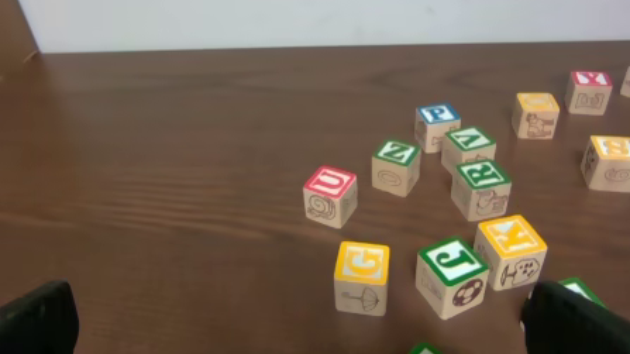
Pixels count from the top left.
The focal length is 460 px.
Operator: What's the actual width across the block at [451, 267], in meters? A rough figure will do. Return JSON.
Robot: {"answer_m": 0.04}
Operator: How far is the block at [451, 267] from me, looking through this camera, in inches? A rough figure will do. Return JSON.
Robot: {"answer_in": 10}
